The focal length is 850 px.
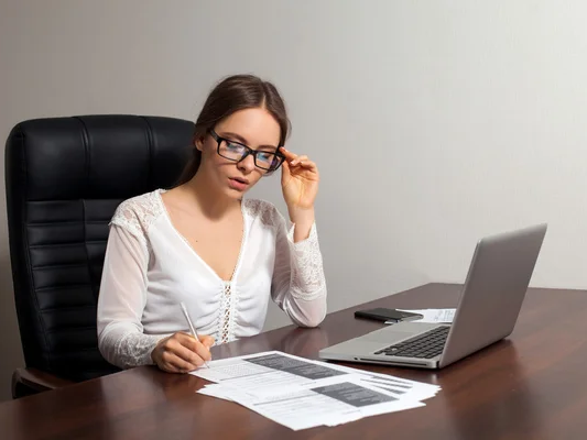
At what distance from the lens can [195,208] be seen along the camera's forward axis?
1869 millimetres

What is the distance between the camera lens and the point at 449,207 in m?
2.34

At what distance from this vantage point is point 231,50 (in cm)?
272

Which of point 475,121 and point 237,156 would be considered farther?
point 475,121

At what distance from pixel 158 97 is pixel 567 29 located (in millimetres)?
1406

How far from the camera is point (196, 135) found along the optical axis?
73.8 inches

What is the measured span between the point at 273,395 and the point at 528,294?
1058 millimetres

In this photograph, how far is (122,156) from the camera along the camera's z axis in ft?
6.95

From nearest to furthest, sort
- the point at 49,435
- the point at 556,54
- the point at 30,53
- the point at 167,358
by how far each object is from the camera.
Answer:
the point at 49,435, the point at 167,358, the point at 556,54, the point at 30,53

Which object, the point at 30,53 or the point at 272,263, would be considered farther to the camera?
the point at 30,53

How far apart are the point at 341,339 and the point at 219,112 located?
0.55 meters

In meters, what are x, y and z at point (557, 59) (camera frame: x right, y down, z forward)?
(0.67, -0.41, 2.15)

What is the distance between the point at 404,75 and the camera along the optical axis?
2376mm

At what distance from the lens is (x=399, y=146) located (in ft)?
7.89

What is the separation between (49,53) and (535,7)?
1853 mm

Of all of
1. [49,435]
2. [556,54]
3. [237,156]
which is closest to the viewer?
[49,435]

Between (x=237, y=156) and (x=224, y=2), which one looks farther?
(x=224, y=2)

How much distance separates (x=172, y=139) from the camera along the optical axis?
2.19m

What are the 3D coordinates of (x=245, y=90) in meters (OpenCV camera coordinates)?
(-0.10, -0.28, 1.83)

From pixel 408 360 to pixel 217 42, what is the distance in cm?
163

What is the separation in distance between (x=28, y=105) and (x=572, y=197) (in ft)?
6.80

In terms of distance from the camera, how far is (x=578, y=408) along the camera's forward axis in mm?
1179

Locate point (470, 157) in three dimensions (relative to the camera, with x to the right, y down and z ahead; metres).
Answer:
(0.48, -0.17, 2.30)
